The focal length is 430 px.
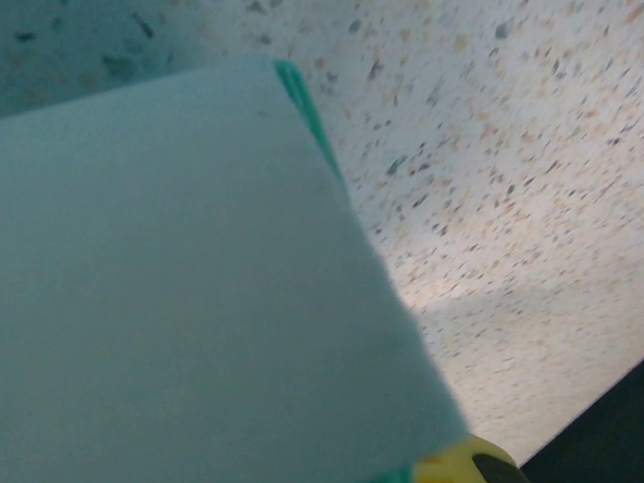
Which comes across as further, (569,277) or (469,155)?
(569,277)

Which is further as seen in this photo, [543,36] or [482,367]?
[482,367]

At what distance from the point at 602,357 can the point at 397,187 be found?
287 millimetres

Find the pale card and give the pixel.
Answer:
[166,310]

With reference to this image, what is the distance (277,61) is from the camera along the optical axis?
0.244 feet

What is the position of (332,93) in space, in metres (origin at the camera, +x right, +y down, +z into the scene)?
(0.002, -0.029, 0.084)

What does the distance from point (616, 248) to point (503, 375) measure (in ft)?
0.293

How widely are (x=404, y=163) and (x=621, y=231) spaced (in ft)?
0.452

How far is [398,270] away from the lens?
0.130 m

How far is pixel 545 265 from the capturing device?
173 millimetres

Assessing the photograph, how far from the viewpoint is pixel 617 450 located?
414mm

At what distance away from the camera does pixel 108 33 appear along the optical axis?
62 mm

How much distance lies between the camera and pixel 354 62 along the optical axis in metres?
0.082

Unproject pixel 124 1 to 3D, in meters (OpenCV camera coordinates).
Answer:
(-0.028, -0.034, 0.061)

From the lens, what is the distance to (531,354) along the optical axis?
0.233 meters

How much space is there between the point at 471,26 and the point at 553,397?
0.315m

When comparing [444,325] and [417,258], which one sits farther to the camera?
[444,325]

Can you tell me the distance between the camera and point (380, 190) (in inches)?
4.18
